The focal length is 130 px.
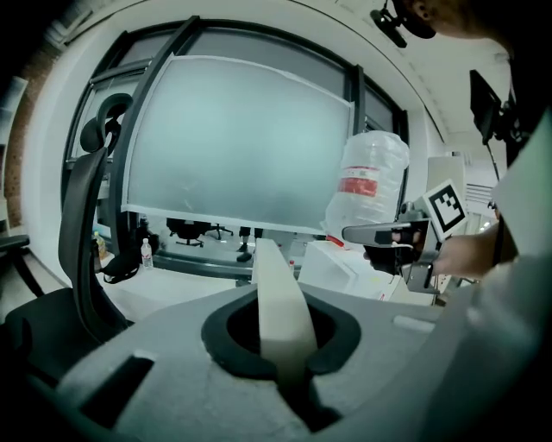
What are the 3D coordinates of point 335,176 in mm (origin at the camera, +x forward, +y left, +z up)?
(991, -484, 349)

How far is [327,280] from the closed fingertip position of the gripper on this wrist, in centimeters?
40.1

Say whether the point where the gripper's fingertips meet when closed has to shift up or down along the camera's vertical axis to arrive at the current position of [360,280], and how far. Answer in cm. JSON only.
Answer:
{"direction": "down", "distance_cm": 14.3}

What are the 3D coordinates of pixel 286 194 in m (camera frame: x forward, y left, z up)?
(0.922, -0.075, 0.174)

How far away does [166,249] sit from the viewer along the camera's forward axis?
87.9 cm

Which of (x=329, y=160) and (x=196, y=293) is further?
(x=329, y=160)

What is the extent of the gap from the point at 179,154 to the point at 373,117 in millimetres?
1840

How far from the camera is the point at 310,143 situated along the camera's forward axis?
2.873 ft

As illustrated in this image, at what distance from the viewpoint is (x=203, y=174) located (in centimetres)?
75.0

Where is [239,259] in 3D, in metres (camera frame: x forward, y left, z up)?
(1.076, 0.320, -0.353)

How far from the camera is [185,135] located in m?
0.66

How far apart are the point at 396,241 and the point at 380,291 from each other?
1.444 ft

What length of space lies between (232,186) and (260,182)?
19.2 centimetres

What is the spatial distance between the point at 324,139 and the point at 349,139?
0.54 metres

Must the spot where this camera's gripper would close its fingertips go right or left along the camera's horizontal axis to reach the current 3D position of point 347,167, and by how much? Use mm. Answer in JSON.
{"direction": "right", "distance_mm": 267}

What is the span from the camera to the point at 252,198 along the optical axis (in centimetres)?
86.7

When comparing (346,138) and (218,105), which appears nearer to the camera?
(218,105)

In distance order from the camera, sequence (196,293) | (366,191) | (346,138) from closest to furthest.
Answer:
(366,191) → (196,293) → (346,138)

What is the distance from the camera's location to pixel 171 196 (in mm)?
721

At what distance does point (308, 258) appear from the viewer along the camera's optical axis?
1.879 feet

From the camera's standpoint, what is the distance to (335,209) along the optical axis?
0.49 m

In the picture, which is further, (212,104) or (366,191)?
(212,104)

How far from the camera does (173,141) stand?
0.64 m

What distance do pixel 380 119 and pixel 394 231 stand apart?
180.8 cm

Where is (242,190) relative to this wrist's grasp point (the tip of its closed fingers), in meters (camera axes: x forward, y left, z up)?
(0.728, 0.231, 0.243)

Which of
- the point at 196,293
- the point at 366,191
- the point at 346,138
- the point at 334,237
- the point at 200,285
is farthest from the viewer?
the point at 346,138

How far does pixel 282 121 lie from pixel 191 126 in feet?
2.03
